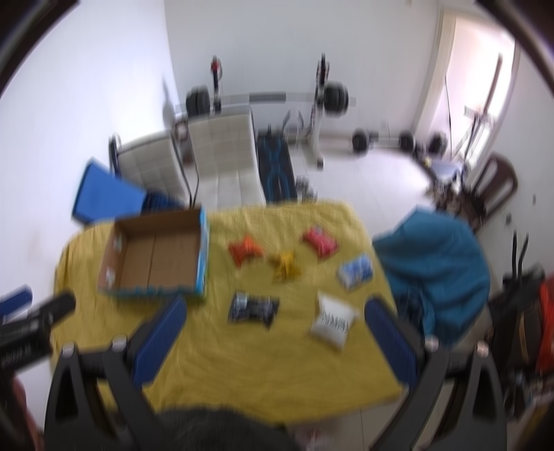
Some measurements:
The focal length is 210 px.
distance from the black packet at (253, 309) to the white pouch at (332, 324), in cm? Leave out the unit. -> 19.7
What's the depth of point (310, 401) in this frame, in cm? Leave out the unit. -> 38.1
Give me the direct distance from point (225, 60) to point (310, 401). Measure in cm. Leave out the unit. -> 234.8
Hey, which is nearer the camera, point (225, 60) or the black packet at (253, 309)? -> black packet at (253, 309)
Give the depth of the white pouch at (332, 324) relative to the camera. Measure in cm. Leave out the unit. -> 44.7
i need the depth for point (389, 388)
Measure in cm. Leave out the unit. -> 37.6
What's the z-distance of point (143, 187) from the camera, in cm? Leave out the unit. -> 105.6
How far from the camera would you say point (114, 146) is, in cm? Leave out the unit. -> 84.5
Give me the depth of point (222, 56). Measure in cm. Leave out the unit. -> 143.0
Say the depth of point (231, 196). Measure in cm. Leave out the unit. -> 117.6
